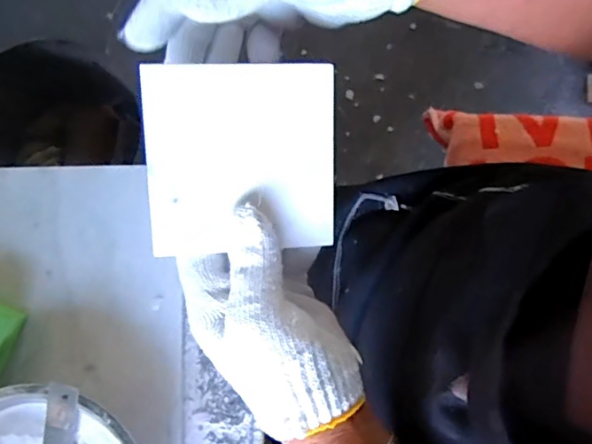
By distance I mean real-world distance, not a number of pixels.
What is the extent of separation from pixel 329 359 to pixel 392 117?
3.516 feet

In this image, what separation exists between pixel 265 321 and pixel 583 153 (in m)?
0.465

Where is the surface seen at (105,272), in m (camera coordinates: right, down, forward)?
(-0.135, 0.036, 0.366)

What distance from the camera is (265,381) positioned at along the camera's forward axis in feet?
0.873

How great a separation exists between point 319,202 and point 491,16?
0.154m

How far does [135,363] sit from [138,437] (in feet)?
0.159

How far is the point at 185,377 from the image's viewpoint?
365mm

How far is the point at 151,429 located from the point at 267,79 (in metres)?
0.248

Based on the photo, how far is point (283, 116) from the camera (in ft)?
0.901

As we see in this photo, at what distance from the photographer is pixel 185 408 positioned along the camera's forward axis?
14.23 inches

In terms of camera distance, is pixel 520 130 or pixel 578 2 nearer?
pixel 578 2

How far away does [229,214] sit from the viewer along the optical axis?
0.281 meters

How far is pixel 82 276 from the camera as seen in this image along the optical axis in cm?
36.5

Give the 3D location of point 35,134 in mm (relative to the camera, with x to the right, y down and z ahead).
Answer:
(-476, -161, 943)

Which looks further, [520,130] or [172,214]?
[520,130]

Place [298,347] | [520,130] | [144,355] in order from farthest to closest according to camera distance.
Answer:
[520,130]
[144,355]
[298,347]

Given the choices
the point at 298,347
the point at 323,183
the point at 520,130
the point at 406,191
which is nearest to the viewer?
the point at 298,347

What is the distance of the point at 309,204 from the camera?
0.955ft

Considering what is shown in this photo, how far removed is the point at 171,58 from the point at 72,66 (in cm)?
69.4

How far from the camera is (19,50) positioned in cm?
83.8

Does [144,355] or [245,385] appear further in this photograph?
[144,355]

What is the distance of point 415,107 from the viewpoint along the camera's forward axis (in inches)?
49.83

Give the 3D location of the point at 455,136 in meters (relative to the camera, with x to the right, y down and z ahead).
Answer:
(0.179, -0.095, 0.575)
